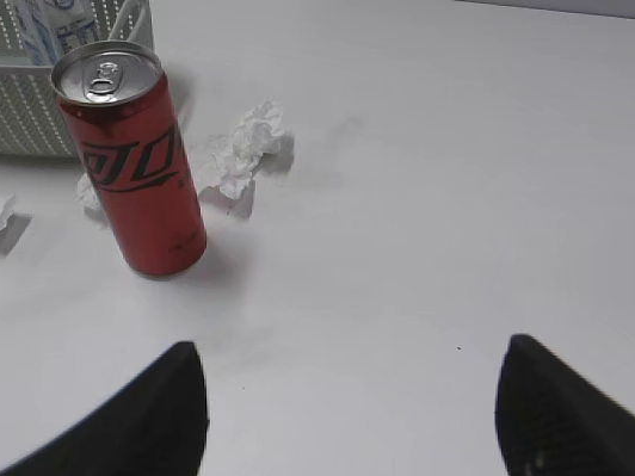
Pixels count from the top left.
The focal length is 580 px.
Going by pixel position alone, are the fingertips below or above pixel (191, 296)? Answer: below
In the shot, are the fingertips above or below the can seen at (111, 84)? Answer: below
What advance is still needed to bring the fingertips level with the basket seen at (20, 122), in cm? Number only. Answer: 31.7
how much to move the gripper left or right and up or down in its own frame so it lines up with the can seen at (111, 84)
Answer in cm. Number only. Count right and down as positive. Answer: (-11.5, -3.5)
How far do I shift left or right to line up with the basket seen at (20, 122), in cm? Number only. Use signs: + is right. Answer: -22.5
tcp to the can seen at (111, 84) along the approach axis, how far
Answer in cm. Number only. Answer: 20.1
